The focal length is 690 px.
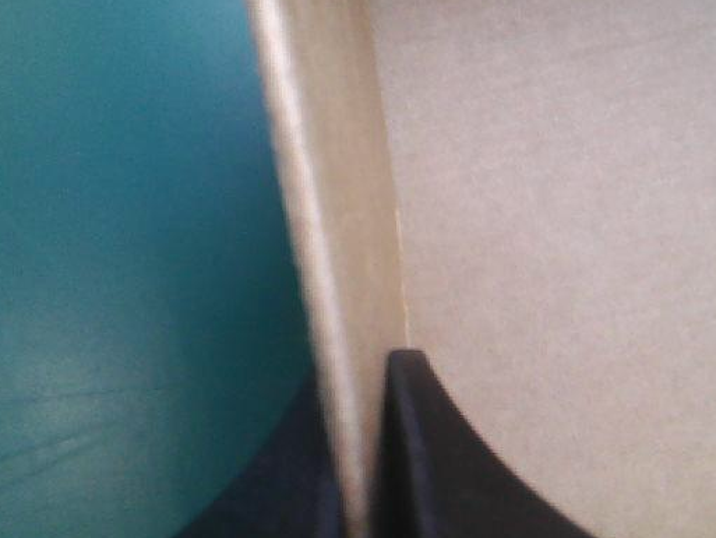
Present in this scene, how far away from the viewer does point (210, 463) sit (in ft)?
0.625

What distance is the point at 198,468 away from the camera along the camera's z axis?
191mm

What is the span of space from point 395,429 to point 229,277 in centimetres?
9.5

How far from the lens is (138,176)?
0.178 m

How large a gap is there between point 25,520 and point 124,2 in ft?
0.457

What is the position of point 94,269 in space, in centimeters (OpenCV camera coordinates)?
(-6.9, 0.0, 18.2)

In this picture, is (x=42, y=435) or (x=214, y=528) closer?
(x=214, y=528)

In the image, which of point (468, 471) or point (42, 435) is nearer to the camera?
point (468, 471)

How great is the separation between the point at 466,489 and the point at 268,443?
2.6 centimetres

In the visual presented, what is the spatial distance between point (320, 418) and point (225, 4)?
0.391 ft

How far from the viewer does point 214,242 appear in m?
0.181

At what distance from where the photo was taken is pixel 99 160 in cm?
17.8

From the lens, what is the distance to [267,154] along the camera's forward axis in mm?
177

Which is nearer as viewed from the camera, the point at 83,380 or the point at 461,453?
the point at 461,453

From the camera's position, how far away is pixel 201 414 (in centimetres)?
18.9

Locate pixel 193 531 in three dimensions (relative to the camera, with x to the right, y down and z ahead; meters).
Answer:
(-0.016, 0.026, 0.071)

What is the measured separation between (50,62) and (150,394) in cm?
9.0

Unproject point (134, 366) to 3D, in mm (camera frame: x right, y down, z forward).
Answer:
(-59, 26, 187)

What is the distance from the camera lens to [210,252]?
0.595 ft

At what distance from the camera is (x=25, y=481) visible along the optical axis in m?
0.191

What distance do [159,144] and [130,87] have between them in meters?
0.016
